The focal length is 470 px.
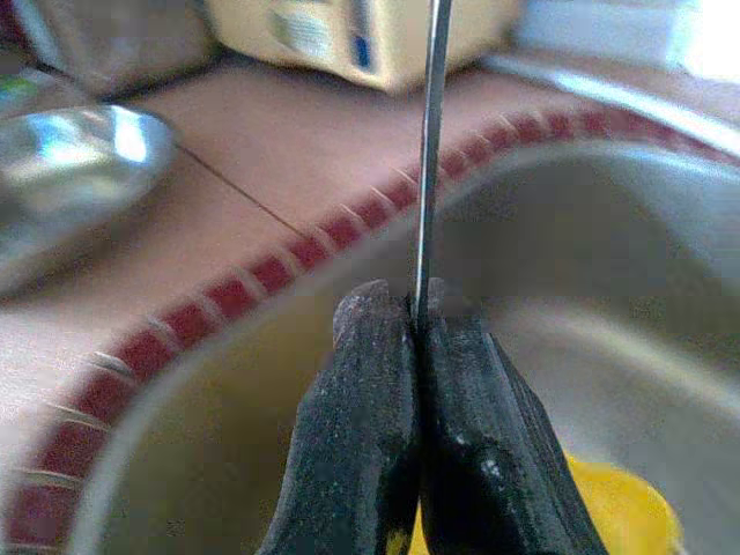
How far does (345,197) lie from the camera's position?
23.6cm

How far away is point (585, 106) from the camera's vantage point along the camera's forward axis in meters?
0.274

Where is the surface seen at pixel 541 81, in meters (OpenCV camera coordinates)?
(0.116, -0.123, 0.302)

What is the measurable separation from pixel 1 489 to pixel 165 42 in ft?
1.113

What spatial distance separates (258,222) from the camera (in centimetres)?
22.9

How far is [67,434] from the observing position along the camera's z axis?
14.6 cm

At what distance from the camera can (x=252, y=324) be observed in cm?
19.0

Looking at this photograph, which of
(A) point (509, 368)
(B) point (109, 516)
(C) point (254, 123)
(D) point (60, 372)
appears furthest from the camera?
(C) point (254, 123)

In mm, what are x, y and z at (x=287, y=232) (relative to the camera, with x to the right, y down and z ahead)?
(-37, -17, 220)

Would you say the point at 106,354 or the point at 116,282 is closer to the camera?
the point at 106,354

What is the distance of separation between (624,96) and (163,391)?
0.929ft

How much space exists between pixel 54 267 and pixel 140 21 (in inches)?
9.11

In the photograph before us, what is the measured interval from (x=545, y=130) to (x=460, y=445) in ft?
0.827

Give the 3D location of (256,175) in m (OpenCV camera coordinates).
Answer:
(-0.063, -0.053, 0.264)

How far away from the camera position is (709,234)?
24.2 cm

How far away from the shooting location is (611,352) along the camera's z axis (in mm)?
306

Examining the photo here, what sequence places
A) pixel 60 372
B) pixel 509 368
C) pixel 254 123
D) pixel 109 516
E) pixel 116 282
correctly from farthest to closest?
pixel 254 123, pixel 116 282, pixel 60 372, pixel 109 516, pixel 509 368

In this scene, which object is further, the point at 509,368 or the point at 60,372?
the point at 60,372

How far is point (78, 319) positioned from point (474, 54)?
27.4 cm

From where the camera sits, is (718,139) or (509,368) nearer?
(509,368)

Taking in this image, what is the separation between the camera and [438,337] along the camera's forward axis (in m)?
0.071

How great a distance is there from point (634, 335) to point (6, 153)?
0.407 meters

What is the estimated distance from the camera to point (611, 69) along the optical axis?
12.06 inches
